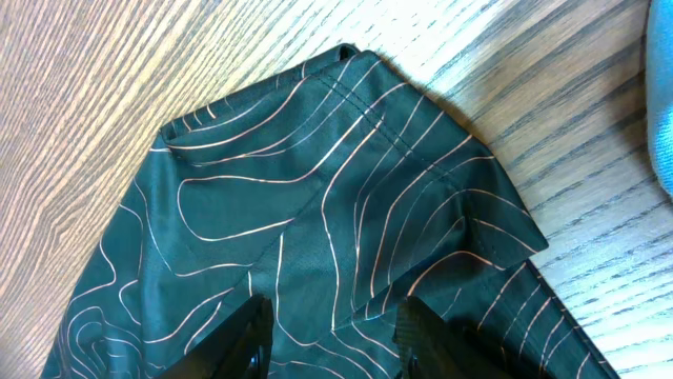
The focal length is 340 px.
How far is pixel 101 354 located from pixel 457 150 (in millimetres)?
291

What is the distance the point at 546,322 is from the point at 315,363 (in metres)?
0.114

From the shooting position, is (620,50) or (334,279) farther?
(334,279)

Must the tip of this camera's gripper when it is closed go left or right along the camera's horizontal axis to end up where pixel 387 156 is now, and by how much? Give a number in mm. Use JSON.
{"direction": "right", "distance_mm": 22}

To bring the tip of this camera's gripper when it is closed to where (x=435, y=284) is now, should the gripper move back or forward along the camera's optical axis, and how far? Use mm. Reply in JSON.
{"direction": "forward", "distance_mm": 48}

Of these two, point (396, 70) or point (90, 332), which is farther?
point (90, 332)

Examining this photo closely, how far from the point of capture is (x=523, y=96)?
116 mm

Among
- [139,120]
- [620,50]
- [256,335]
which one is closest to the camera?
[256,335]

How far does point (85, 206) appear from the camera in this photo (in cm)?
21.6

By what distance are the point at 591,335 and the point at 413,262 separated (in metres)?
0.073

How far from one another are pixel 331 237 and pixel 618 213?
0.352 feet

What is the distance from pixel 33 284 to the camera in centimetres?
26.9

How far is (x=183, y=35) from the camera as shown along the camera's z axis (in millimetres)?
153

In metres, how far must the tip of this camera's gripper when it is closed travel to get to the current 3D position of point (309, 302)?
0.079

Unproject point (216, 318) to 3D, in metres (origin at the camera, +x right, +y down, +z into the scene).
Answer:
(-0.069, 0.076, 0.199)

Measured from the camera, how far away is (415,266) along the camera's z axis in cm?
14.4

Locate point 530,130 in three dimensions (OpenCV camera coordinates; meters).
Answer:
(0.069, -0.020, 0.118)

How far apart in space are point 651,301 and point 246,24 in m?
0.187

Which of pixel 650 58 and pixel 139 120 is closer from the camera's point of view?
pixel 650 58

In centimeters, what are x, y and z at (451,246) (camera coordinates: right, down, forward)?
(4.8, 2.4, 13.7)

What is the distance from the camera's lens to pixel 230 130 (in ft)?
0.513

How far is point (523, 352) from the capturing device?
0.465 ft

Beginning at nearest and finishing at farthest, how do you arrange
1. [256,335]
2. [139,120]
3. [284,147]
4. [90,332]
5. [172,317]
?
[256,335]
[284,147]
[139,120]
[172,317]
[90,332]

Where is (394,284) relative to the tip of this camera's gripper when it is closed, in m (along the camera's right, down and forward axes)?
(0.027, 0.007, 0.055)

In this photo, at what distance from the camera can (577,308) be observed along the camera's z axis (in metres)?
0.131

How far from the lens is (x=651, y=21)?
0.314ft

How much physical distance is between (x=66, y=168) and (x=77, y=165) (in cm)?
1.1
